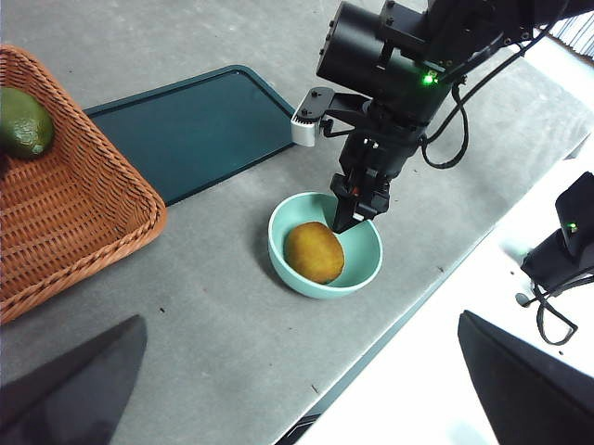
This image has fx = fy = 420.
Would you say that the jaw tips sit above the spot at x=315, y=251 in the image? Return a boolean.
False
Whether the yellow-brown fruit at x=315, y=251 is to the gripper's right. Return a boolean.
True
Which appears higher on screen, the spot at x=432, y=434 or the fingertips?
The fingertips
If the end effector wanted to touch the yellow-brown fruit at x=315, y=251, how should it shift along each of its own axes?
Right: 10 millimeters, down: 103 millimeters and forward: 279 millimeters
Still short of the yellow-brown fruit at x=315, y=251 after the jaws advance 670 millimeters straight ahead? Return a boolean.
False
